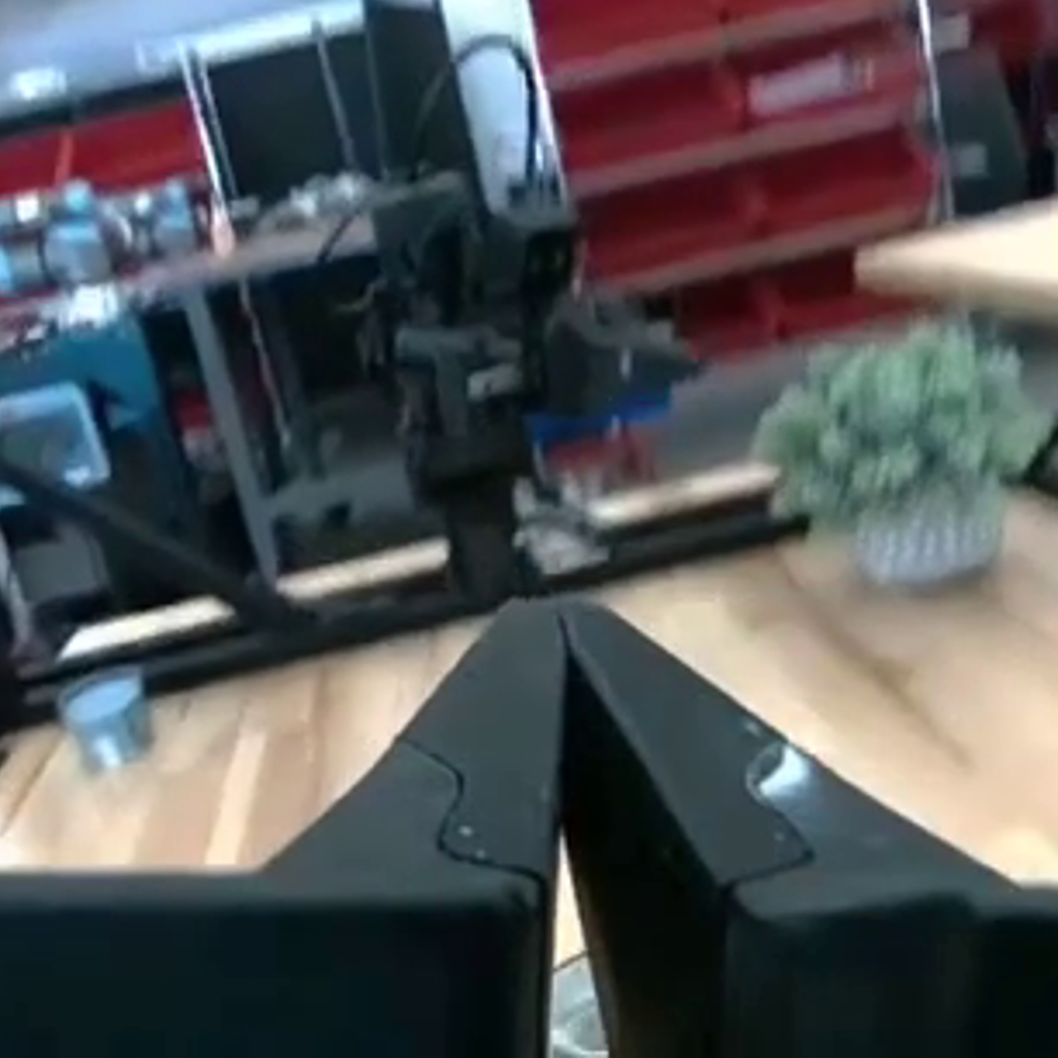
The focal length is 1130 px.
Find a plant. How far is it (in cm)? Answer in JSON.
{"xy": [907, 430], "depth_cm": 60.4}
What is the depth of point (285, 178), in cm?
361.4
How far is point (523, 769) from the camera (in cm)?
7.0
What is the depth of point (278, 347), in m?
3.234
